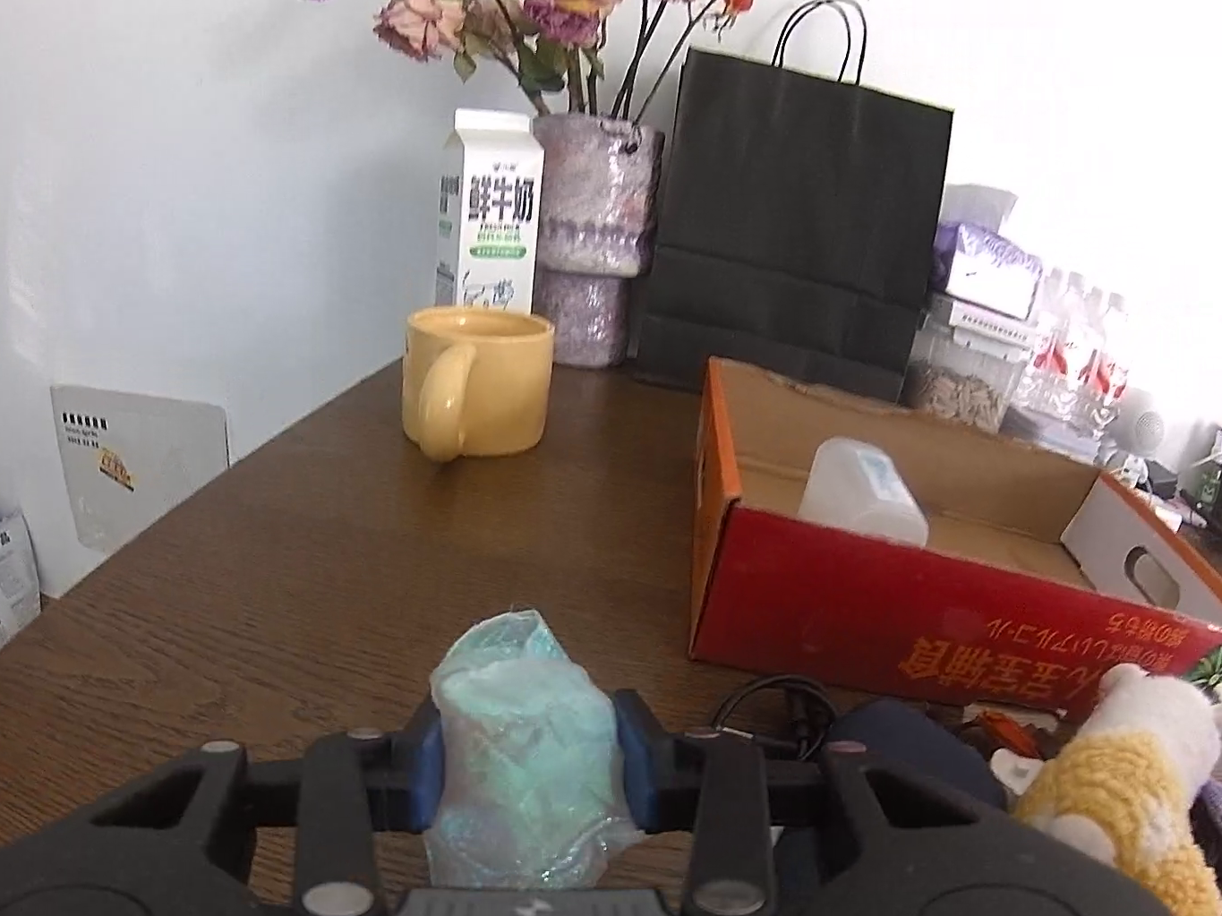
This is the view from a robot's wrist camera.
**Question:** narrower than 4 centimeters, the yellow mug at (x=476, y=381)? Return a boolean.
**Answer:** False

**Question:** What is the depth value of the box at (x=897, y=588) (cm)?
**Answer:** 22.0 centimeters.

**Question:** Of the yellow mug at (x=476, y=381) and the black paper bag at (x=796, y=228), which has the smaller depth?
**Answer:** The yellow mug.

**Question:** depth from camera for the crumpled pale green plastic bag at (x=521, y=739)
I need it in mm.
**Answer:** 119 millimeters.

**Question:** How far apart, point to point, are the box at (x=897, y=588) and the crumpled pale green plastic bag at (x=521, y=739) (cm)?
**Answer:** 17.0 centimeters.

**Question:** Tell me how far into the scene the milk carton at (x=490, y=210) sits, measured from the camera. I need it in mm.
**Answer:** 513 millimeters.

